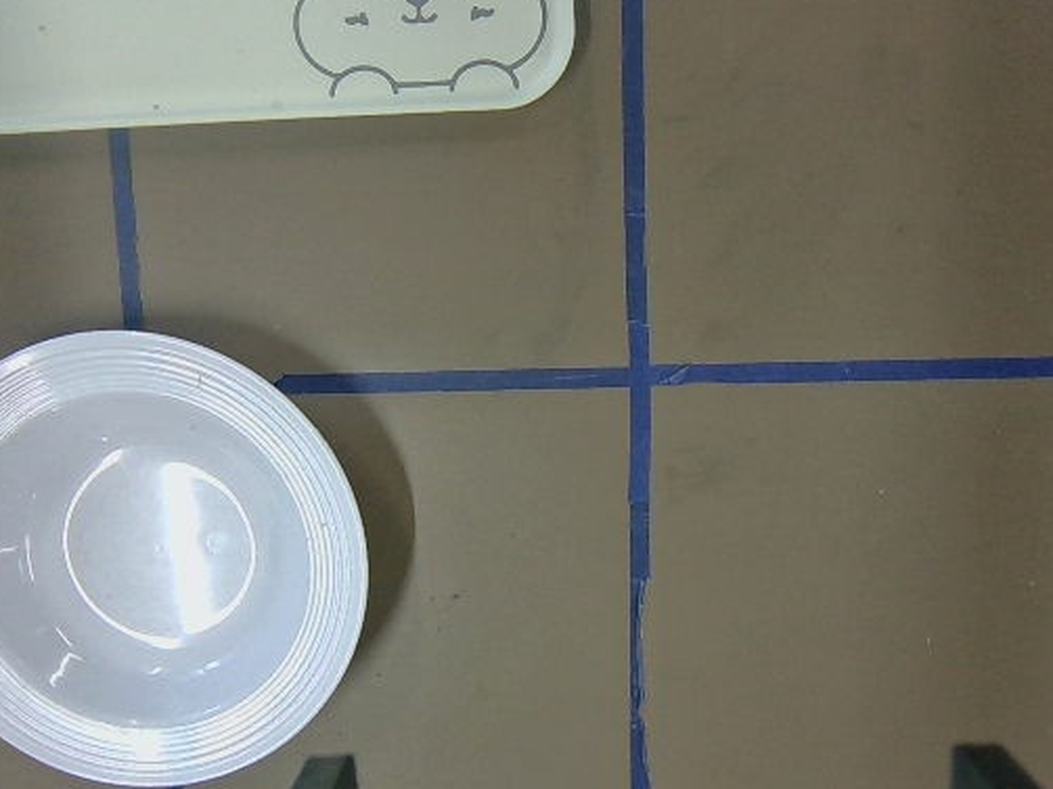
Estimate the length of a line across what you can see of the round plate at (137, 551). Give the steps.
True size: about 22.2 cm
Edges: (133, 333), (133, 783)
Size in pixels = 783 - 333 = 450 px
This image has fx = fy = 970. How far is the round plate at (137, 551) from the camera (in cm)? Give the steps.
Depth = focal length * true size / size in pixels = 970 * 22.2 / 450 = 47.9 cm
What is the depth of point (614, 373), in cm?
47.5
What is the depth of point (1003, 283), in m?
0.463
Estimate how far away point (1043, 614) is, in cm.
48.8
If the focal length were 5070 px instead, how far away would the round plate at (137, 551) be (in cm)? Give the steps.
Depth = focal length * true size / size in pixels = 5070 * 22.2 / 450 = 250.1 cm
